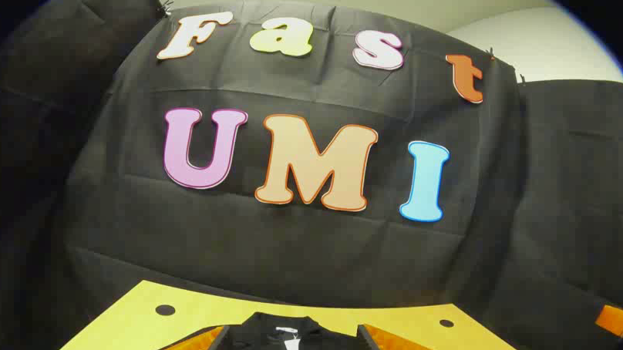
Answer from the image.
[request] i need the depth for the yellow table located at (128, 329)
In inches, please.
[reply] 11.4 in.
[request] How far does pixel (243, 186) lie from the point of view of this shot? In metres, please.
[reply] 0.702 m.
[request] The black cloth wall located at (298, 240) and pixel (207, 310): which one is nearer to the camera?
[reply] Pixel (207, 310).
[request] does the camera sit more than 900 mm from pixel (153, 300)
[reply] Nope.
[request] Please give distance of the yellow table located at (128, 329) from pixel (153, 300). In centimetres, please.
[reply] 14.3 cm.
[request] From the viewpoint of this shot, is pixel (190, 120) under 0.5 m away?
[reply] Nope.
